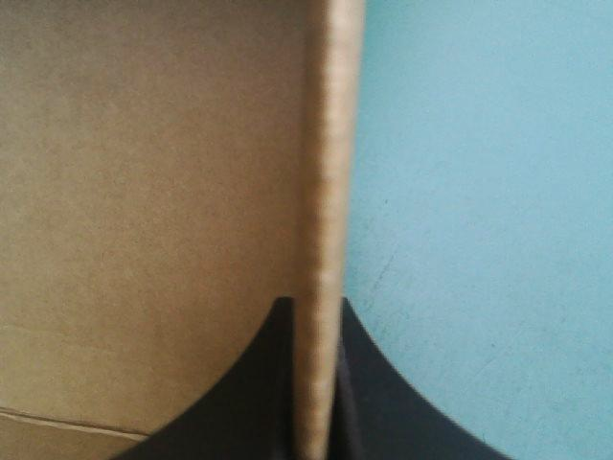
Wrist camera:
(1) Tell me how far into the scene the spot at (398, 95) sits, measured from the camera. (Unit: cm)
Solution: 33.8cm.
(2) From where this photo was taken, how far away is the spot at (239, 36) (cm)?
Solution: 15.2cm.
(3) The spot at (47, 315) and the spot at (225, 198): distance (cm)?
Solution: 8.1cm.
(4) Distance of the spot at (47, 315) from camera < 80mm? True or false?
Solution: False.
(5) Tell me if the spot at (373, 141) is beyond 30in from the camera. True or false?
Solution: False.
